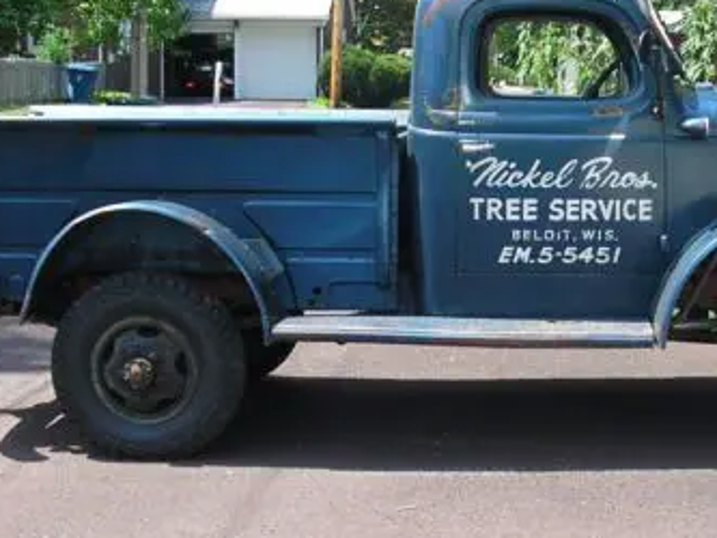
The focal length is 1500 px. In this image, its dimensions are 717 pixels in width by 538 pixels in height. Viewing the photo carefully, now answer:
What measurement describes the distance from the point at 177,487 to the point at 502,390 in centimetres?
251

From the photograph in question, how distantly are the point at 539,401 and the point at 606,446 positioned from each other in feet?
3.40

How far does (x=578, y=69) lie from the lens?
10643mm

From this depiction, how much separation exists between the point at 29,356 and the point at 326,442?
3040mm

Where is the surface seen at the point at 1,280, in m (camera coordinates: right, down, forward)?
(-1.71, 0.06, 7.30)

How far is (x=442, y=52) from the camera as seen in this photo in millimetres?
7089

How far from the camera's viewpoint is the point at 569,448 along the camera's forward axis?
727cm

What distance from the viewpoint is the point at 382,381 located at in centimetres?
895

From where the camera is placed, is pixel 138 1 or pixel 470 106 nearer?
pixel 470 106

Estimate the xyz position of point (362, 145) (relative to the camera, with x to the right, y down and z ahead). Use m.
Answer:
(0.02, -0.57, 6.96)

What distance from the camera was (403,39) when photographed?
61588mm

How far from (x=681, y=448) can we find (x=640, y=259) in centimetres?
97

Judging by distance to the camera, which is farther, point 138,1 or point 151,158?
point 138,1

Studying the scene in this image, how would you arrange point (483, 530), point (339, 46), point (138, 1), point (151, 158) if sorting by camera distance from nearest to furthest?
point (483, 530) → point (151, 158) → point (138, 1) → point (339, 46)

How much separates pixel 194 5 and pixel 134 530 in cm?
4641

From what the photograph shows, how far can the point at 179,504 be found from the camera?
6.45m

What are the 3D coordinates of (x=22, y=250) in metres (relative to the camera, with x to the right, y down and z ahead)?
(-1.60, -0.09, 7.26)

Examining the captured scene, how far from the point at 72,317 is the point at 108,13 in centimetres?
2043

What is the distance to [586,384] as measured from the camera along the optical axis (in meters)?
8.74

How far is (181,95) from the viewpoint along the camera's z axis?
53.1m

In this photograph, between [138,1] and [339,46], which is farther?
[339,46]

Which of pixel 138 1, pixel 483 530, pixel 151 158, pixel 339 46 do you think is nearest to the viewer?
pixel 483 530

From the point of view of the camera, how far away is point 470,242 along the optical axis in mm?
7056
